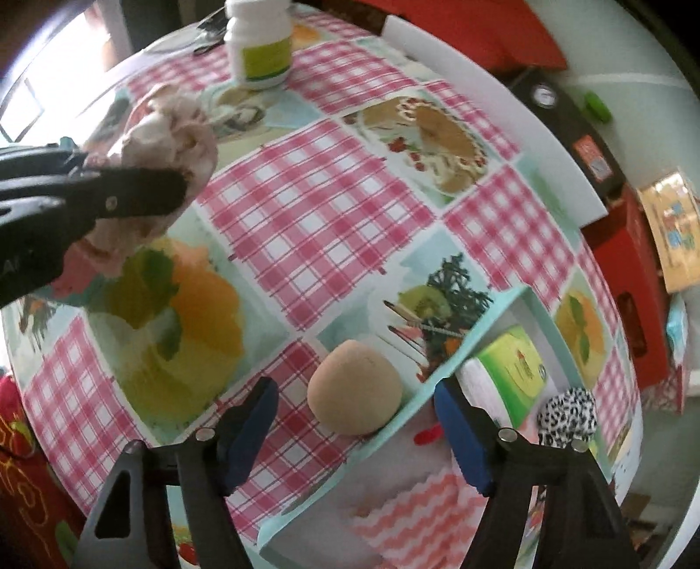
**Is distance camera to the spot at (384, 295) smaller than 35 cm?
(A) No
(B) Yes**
B

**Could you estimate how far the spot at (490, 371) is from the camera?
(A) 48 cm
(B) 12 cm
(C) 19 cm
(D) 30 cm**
B

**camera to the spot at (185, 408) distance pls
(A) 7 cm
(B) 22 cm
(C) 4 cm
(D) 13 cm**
D

